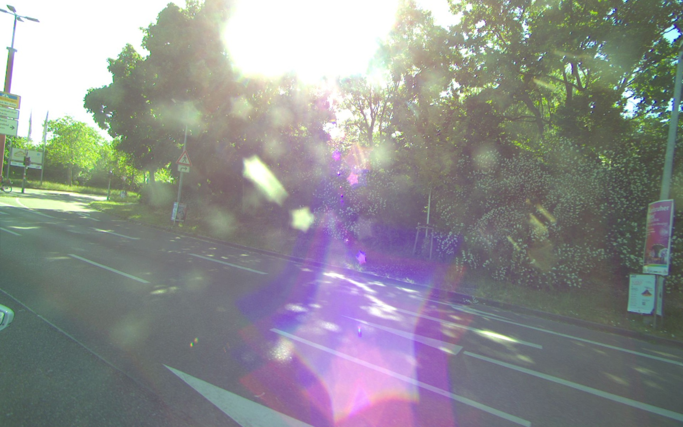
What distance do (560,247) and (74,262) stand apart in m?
13.6

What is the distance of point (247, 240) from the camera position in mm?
15624

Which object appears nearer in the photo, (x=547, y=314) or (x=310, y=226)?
(x=547, y=314)

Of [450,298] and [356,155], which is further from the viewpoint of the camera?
[356,155]

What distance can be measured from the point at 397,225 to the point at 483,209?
11.5ft

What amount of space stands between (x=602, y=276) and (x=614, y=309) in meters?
2.33

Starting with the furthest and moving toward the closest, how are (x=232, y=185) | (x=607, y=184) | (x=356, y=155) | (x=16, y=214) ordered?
1. (x=232, y=185)
2. (x=356, y=155)
3. (x=16, y=214)
4. (x=607, y=184)

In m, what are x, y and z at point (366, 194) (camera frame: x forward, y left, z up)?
(16.63, -1.09, 1.31)

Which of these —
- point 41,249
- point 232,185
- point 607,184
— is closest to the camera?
point 41,249

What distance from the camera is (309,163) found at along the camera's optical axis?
18939 millimetres

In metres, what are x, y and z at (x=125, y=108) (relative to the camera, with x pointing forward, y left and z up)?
(21.80, 13.53, 6.85)

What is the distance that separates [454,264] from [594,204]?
4907mm

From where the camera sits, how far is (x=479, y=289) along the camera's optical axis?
32.6 ft

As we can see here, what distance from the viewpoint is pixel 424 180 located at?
497 inches

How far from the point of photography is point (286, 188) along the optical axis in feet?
64.1

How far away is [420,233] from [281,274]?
22.7 ft

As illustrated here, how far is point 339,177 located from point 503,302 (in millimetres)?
10483

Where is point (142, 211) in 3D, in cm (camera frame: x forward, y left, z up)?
(2362, 1348, 76)

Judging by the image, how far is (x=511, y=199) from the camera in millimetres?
13918

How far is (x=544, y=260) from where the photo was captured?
11.5 m

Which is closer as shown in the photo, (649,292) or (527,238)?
(649,292)

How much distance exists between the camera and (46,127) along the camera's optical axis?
46.6 m

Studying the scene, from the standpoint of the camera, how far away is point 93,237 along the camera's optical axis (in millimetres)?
11048
